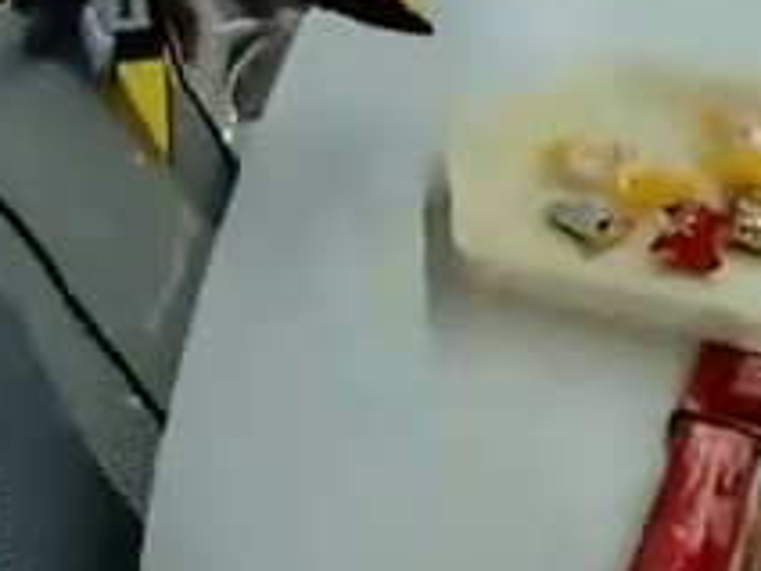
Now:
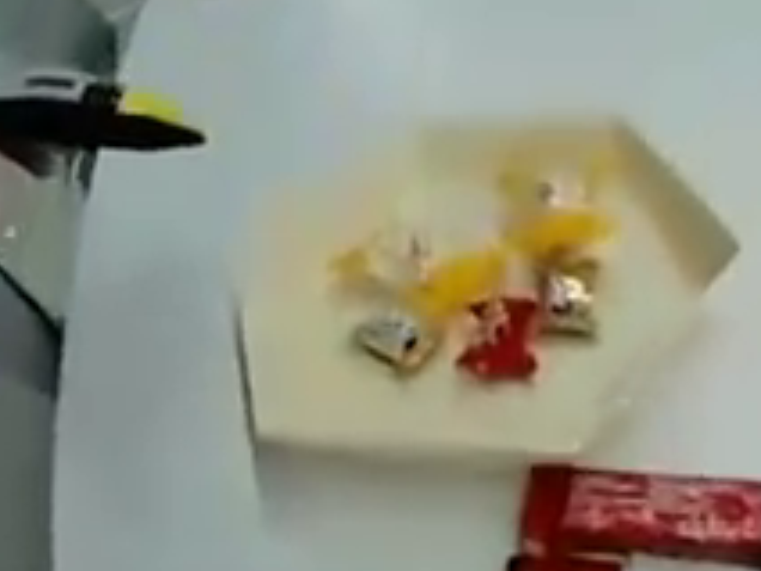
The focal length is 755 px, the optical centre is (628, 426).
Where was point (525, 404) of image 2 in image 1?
[703, 293]
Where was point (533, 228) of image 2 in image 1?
[724, 162]
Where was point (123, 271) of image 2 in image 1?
[312, 128]
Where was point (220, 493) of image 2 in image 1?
[386, 311]
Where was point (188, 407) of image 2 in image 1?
[365, 240]
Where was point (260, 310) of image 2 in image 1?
[464, 165]
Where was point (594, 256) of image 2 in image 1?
out of view
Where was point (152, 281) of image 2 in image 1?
[342, 140]
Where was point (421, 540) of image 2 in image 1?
[586, 382]
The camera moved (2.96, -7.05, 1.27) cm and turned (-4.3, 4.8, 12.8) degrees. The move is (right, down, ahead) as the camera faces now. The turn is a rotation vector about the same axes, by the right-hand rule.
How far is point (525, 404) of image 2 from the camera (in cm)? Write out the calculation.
Same point in image 1: (703, 293)
Lens distortion: small
Without the rotation = (703, 293) rotated by (4.3, -4.8, -12.8) degrees = (603, 228)
Disparity in y = 228 − 404 = -176 px
Pixels from centre = 228 − 426 = -198 px
Depth = (focal length × move down − pixels from centre × move ahead) / disparity = (755 × (-7.05) − (-198) × 1.27) / (-176) = (-5322.75 − (-251.46)) / (-176) = -5071.29 / (-176) = 28.8 cm
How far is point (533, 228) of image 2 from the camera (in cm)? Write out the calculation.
Same point in image 1: (724, 162)
Lens distortion: too large to triangulate
Estimated depth ≈ 31.2 cm
